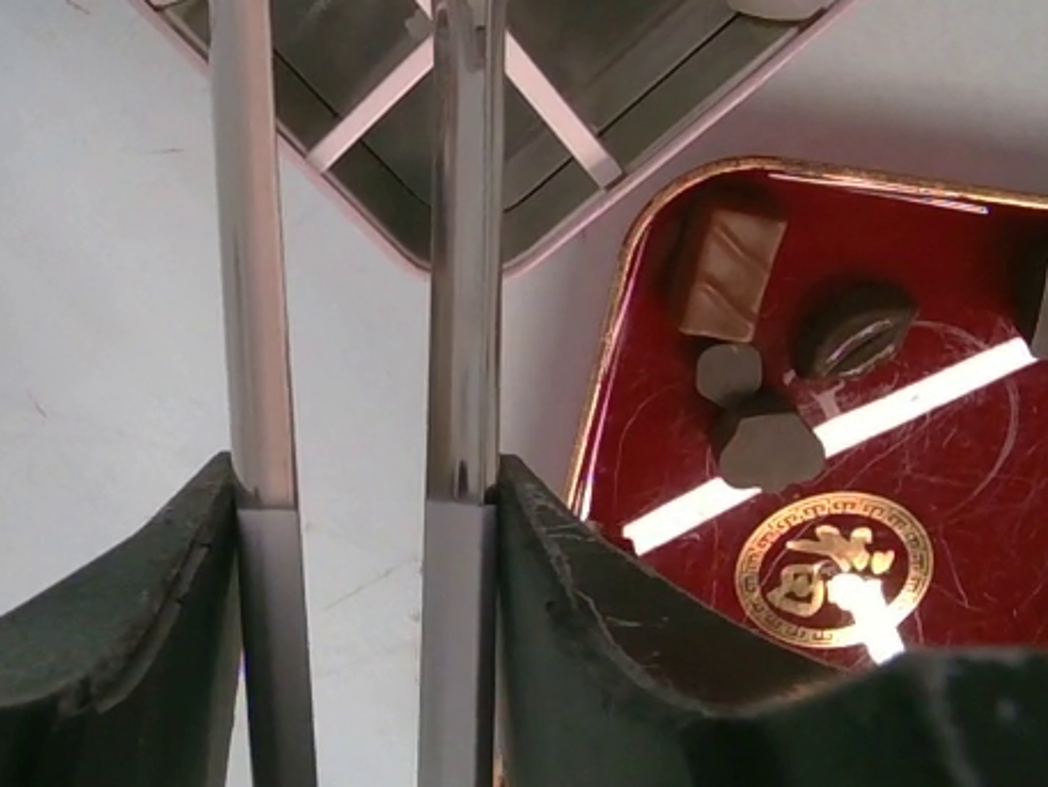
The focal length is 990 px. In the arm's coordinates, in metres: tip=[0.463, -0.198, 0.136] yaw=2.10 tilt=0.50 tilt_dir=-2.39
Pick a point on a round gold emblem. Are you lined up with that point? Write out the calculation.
Round gold emblem: pixel (847, 535)
Where the gripper would land: (427, 241)
Error right in the image ≈ 0.124 m
Error up in the image ≈ -0.084 m
Image right, in the arm's axes = (cos(yaw), sin(yaw)) = (cos(2.10), sin(2.10)) = (-0.505, 0.863)
Image up, in the arm's axes = (-sin(yaw), cos(yaw)) = (-0.863, -0.505)
Move = error right * image right + error up * image up = 0.124 * (-0.505, 0.863) + (-0.084) * (-0.863, -0.505) = (0.010, 0.149) m
Goal = tip + move = (0.463, -0.198) + (0.010, 0.149) = (0.473, -0.049) m
Length of the move = sqrt(0.010^2 + 0.149^2) = 0.149 m
Lined up (within 0.02 m)? 0.149 >= 0.02, so no
